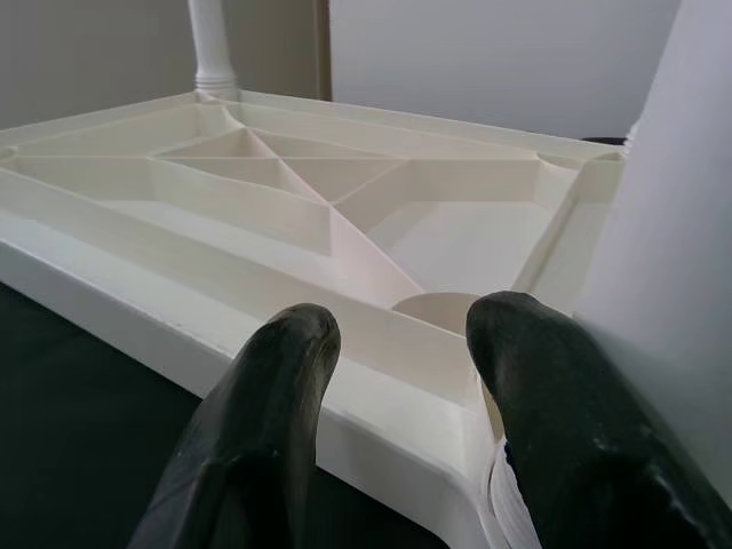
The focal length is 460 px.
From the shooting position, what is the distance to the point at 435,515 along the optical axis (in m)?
0.113

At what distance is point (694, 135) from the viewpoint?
6.3 cm

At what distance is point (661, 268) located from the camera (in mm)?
66

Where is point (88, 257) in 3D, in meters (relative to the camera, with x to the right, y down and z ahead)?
(-0.113, -0.003, 0.191)

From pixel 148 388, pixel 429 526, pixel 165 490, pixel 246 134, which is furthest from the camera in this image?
pixel 246 134

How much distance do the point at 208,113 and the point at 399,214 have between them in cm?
23.2

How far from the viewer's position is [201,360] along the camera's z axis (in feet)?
0.474

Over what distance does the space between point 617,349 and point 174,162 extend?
0.770 ft

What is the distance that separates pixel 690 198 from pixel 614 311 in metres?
0.020

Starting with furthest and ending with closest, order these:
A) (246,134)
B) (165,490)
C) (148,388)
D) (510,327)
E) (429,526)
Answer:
(246,134) > (148,388) > (429,526) > (510,327) > (165,490)

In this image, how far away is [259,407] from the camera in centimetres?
6.2

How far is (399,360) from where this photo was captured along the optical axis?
134mm

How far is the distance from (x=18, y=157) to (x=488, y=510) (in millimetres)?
284

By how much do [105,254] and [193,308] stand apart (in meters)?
0.062

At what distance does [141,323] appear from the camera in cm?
15.7

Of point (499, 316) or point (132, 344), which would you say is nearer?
point (499, 316)

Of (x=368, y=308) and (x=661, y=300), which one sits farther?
(x=368, y=308)

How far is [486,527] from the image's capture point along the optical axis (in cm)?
9.4

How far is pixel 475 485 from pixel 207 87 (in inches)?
16.49

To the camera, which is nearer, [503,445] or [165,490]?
[165,490]

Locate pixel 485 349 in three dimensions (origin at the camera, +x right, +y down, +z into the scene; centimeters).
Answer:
(2.3, 1.6, 8.9)

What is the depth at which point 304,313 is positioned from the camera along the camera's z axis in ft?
0.289

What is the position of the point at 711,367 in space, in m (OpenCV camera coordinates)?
(0.049, 0.014, 0.064)
